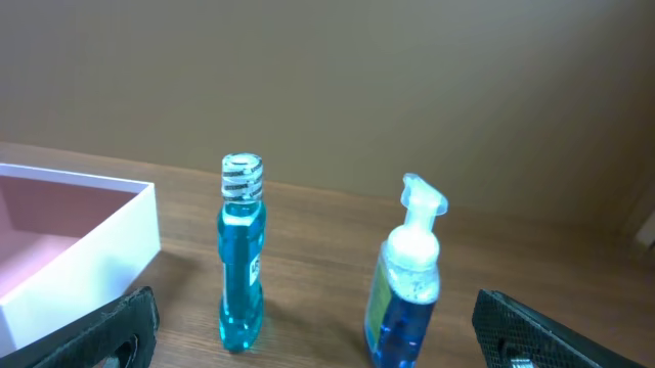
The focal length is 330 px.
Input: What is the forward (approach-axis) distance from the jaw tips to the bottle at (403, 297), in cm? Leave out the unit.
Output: 12.3
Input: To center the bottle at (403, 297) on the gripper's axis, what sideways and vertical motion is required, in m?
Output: right 0.060 / down 0.115
